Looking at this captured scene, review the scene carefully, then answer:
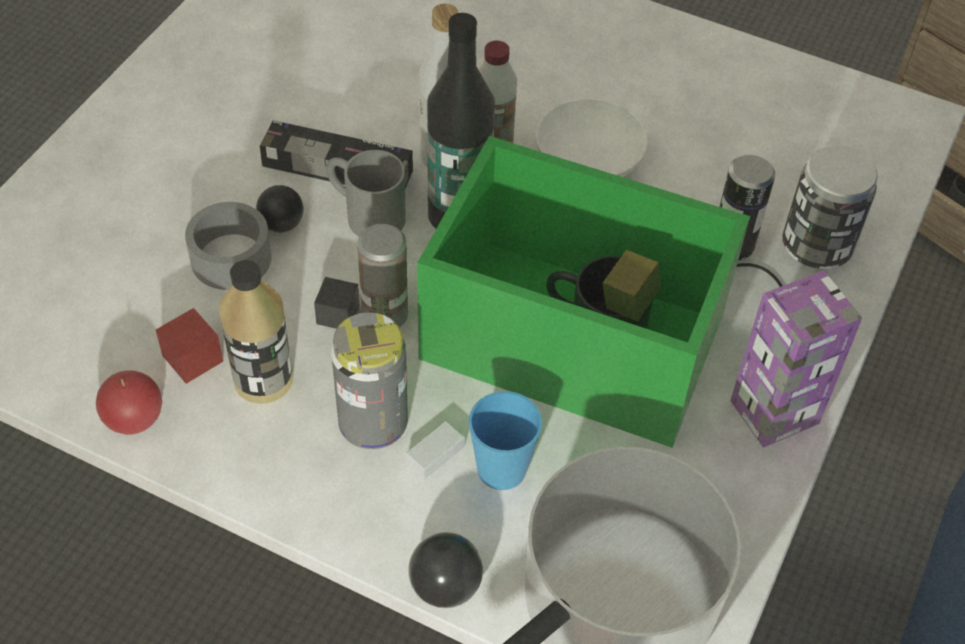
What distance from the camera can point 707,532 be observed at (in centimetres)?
137.9

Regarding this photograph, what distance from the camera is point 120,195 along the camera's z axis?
169.2 centimetres

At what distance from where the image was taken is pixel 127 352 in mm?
1549

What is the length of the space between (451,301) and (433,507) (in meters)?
0.22

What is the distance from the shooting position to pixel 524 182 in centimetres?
155.1

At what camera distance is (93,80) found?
9.947ft

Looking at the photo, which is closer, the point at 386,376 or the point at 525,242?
the point at 386,376

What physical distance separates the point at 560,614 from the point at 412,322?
0.46m

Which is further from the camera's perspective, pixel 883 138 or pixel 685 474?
pixel 883 138

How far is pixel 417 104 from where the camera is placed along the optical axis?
180.4cm

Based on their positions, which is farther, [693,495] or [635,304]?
[635,304]

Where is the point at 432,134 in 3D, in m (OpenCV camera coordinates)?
(-0.056, -0.211, 1.554)

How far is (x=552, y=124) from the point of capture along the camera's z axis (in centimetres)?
175.6

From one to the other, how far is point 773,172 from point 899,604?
3.477 feet

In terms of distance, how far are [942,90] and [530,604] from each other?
170.9 cm

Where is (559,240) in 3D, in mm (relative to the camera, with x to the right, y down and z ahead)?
(90, -95, 1602)

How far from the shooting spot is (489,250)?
165.2 cm
